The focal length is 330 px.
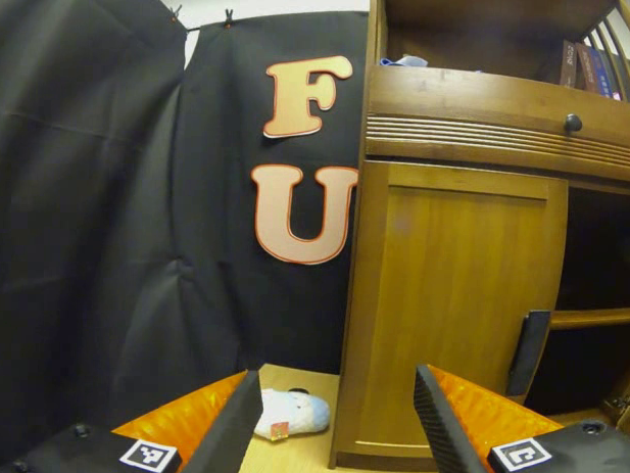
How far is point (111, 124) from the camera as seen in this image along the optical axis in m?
0.741

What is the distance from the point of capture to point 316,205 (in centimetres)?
93.9

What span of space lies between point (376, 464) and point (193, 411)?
0.552 meters

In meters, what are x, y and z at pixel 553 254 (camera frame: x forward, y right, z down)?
(0.338, 0.305, 0.030)

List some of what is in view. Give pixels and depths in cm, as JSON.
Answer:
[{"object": "shoe cabinet", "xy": [501, 129], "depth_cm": 34.7}]

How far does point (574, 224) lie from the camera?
1.147ft

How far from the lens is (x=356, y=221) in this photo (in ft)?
1.334

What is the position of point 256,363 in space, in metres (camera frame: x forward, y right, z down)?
(1.037, -0.205, 0.494)

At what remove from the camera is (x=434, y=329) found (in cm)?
38.4

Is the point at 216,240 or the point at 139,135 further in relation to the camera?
the point at 216,240

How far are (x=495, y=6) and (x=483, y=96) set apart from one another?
0.584 m

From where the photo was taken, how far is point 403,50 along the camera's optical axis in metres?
0.761

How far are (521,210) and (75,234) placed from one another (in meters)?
0.901

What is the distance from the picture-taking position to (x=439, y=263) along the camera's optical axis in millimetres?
378

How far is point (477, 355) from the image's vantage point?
1.222 ft

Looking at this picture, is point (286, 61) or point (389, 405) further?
point (286, 61)

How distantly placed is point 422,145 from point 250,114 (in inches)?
30.44

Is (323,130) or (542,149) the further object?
(323,130)
